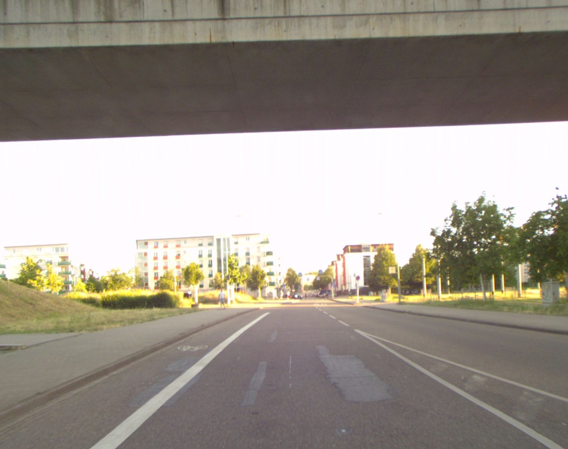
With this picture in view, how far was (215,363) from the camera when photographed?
8130 millimetres

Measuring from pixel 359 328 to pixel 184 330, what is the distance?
22.4ft

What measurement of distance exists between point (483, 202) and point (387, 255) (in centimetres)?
4181

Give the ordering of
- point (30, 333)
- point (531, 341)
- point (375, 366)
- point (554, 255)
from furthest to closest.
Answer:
point (554, 255) > point (30, 333) > point (531, 341) > point (375, 366)

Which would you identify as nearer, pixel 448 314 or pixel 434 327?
pixel 434 327

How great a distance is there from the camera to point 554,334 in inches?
446

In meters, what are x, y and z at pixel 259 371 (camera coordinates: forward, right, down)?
(7.25, -0.49, 3.01)

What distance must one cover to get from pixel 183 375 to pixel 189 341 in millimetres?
5050

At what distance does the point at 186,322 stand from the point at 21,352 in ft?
28.3

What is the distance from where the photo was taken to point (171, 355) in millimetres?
9348

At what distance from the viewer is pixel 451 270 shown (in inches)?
1115

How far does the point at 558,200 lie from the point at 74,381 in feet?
85.4

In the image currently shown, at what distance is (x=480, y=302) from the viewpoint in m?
25.4

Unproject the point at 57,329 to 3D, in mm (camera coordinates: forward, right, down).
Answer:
(14506, -8942, 4204)

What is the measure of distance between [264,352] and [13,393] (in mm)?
5287

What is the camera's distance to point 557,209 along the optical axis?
60.2 feet

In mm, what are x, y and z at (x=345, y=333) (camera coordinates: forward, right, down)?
(12877, 2245, 3917)

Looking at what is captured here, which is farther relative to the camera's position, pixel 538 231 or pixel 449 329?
pixel 538 231

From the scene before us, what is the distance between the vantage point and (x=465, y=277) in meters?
26.7

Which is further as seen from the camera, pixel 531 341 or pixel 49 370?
pixel 531 341

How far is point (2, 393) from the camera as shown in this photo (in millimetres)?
5670

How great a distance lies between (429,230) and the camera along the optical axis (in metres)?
26.4

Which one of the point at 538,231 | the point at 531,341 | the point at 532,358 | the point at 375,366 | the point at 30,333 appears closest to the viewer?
the point at 375,366
